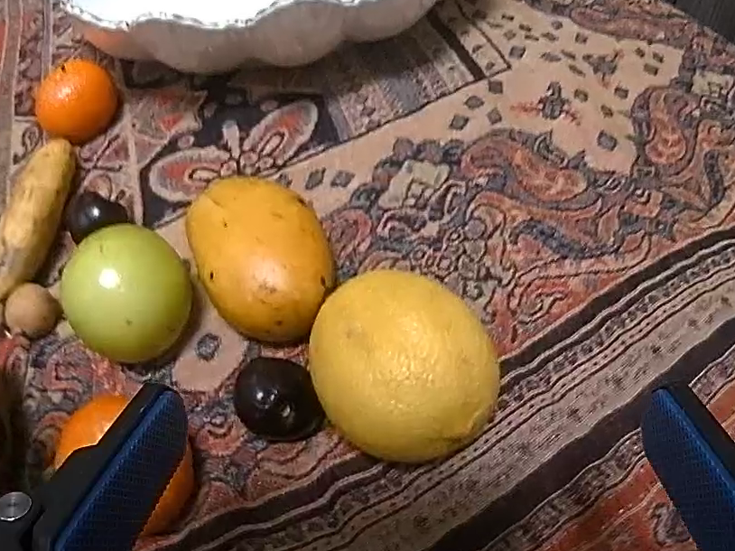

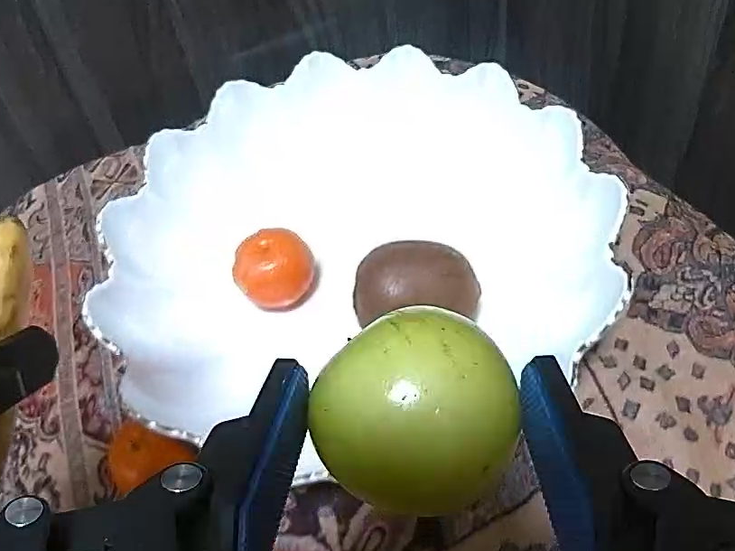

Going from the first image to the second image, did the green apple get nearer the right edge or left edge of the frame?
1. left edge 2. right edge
2
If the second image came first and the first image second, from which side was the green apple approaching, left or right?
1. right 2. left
1
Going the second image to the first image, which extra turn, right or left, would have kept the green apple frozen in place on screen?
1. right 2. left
2
